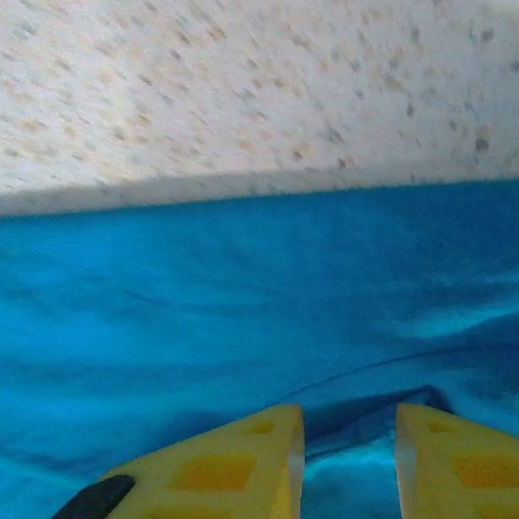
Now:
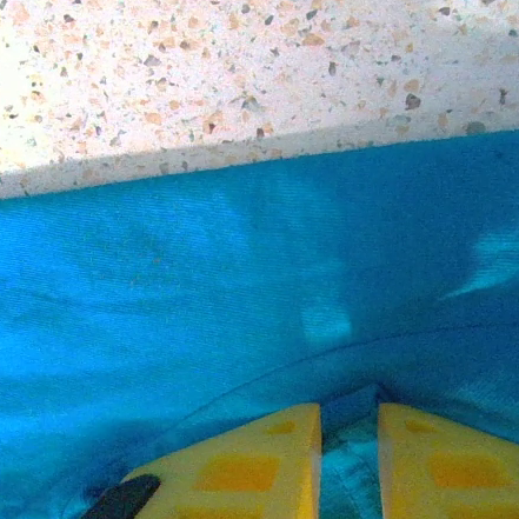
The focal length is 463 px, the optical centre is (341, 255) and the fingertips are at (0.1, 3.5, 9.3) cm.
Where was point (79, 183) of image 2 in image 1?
[176, 198]
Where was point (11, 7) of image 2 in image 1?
[125, 42]
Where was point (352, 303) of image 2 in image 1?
[416, 318]
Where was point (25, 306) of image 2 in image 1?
[121, 303]
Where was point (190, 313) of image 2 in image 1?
[268, 318]
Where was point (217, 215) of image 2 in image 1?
[299, 235]
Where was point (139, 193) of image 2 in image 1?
[231, 211]
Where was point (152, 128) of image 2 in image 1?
[244, 154]
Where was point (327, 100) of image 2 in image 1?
[404, 139]
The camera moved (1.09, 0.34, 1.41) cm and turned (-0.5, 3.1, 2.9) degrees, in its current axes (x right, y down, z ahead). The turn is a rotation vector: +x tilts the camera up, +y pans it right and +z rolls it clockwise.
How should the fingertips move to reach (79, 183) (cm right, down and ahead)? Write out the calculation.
In image 1: (176, 198)
Lens distortion: small
Corrected for the turn = (176, 198) rotated by (0.5, -3.1, -2.9) degrees = (144, 202)
Disparity in x = 144 - 79 = 65 px
Pixels from centre = 144 - 341 = -197 px
Depth = (focal length * move right - pixels from centre * move ahead) / disparity = (463 * 1.09 - (-197) * 1.41) / 65 = (504.67 - (-277.77)) / 65 = 782.44 / 65 = 12.0 cm
Right of the camera = (x - centre x) * depth / focal length = (79 - 341) * 12.0 / 463 = -6.8 cm
Down from the camera = (y - centre y) * depth / focal length = (183 - 255) * 12.0 / 463 = -1.9 cm
Offset = (right, down, depth) - fingertips = (-6.8, -1.9, 12.0) - (0.1, 3.5, 9.3) = (-6.9, -5.4, 2.7) cm
Is that point where the fingertips would close? no
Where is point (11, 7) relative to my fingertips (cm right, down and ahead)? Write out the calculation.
In image 1: (125, 42)
Lens distortion: small
Corrected for the turn = (125, 42) rotated by (0.5, -3.1, -2.9) degrees = (82, 43)
Disparity in x = 82 - 11 = 71 px
Pixels from centre = 82 - 341 = -259 px
Depth = (focal length * move right - pixels from centre * move ahead) / disparity = (463 * 1.09 - (-259) * 1.41) / 71 = (504.67 - (-365.19)) / 71 = 869.86 / 71 = 12.3 cm
Right of the camera: about -8.9 cm
Down from the camera: about -6.7 cm
Offset = (right, down, depth) - fingertips = (-8.9, -6.7, 12.3) - (0.1, 3.5, 9.3) = (-9.0, -10.2, 3.0) cm
Is that point where the fingertips would close? no
